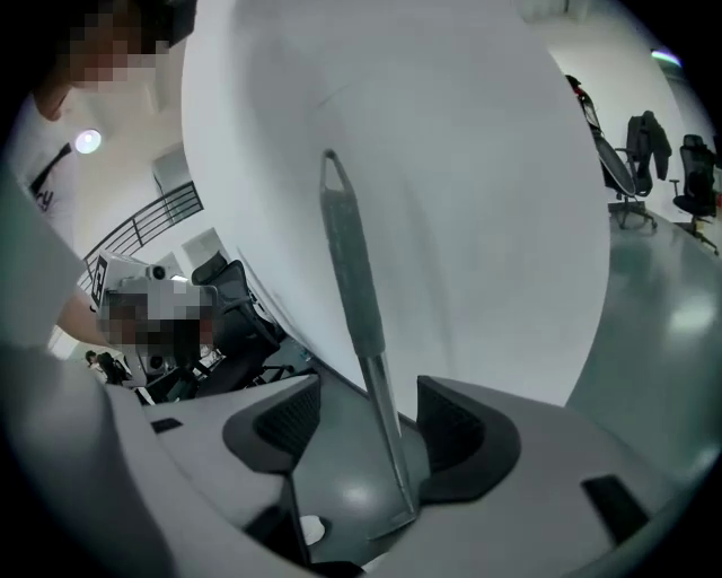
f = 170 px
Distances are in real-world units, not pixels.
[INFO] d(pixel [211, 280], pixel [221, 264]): 16.5cm
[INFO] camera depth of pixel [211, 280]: 100.6cm
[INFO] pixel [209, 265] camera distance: 98.5cm
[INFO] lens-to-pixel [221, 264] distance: 98.5cm
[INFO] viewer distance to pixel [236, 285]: 104.2cm
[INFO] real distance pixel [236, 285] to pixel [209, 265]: 27.3cm
